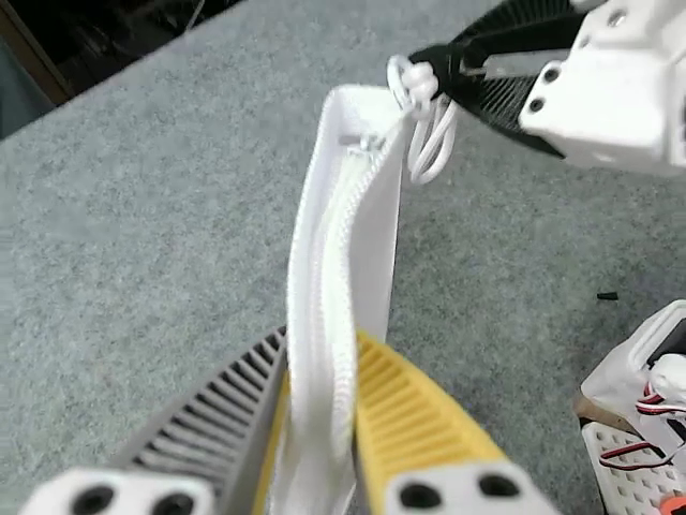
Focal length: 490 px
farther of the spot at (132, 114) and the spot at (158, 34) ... spot at (158, 34)
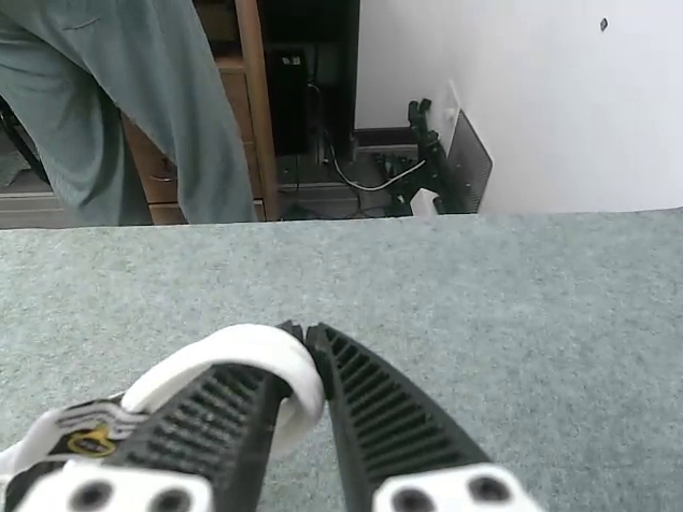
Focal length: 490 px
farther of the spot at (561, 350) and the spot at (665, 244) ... spot at (665, 244)
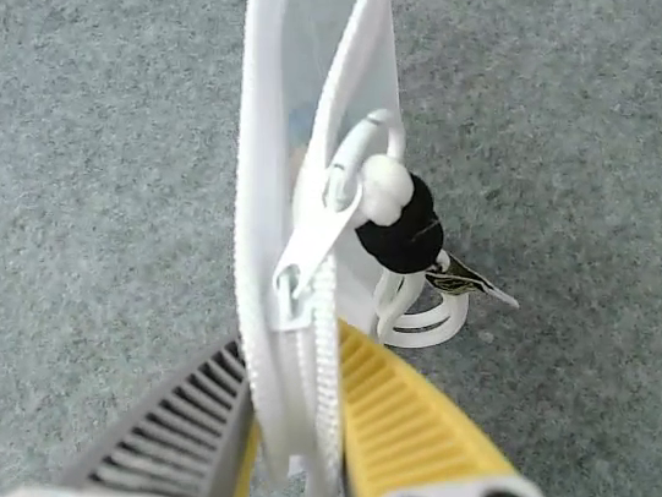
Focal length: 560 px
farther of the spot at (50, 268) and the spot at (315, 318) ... spot at (50, 268)
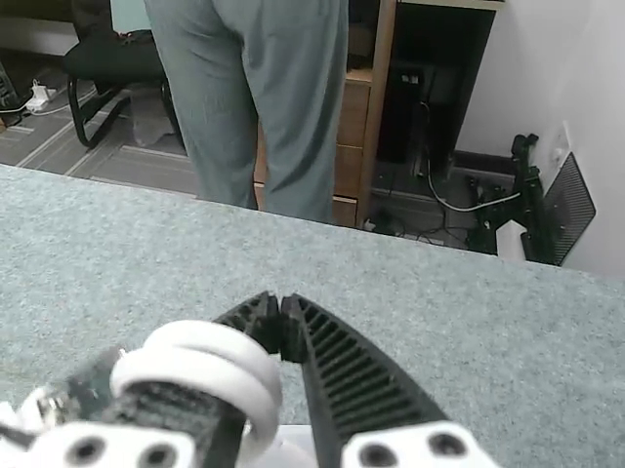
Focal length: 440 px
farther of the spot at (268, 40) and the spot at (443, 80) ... spot at (443, 80)
